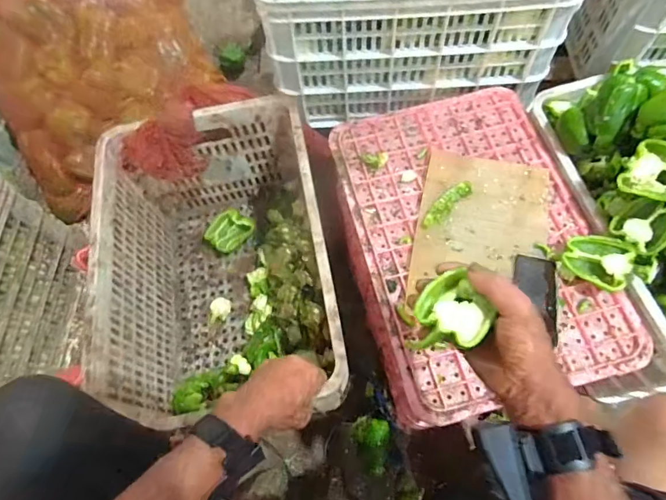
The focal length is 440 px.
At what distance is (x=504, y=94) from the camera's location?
0.793 meters

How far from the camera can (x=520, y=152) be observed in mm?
742

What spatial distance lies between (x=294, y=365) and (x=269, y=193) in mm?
561

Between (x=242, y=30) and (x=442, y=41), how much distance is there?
0.726m

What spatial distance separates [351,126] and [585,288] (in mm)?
454

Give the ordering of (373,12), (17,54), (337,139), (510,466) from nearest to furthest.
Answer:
(510,466), (373,12), (337,139), (17,54)

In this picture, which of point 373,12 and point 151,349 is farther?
point 151,349

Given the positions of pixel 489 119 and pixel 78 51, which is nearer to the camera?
pixel 489 119

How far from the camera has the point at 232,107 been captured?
2.556ft

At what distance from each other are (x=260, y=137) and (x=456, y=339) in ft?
1.948

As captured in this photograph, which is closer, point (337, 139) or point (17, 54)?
point (337, 139)

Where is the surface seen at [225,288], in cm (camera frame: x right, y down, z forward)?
(-22.5, 8.1, 93.6)

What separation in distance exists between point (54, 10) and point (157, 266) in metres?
0.595

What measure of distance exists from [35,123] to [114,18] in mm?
285

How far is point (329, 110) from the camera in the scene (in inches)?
34.87

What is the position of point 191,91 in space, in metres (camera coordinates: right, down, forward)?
(-0.247, -0.276, 0.786)

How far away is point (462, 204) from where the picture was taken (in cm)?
69.9

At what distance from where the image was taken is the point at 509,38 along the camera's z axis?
740 mm

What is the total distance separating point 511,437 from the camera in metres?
0.365

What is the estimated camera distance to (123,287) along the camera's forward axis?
741 millimetres

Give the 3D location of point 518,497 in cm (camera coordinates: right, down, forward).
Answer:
(15.1, 20.2, 35.4)

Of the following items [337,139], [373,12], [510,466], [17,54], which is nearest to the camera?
[510,466]

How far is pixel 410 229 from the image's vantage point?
0.698 m
